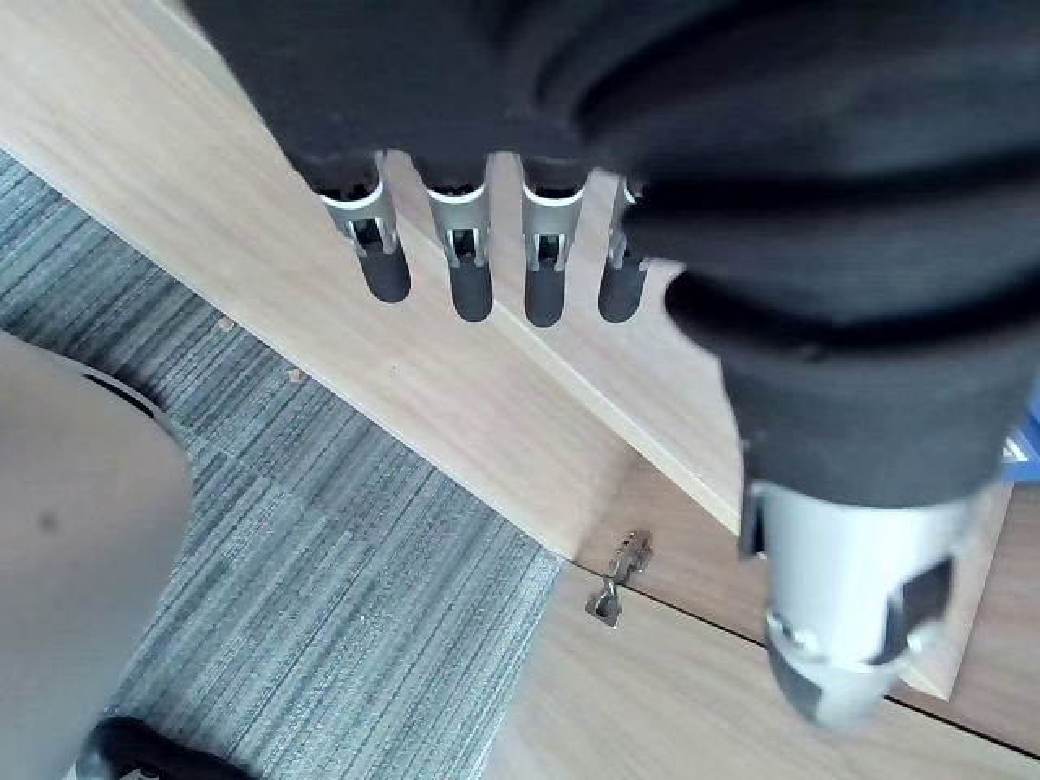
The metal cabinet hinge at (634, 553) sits 54.1 centimeters from the camera.
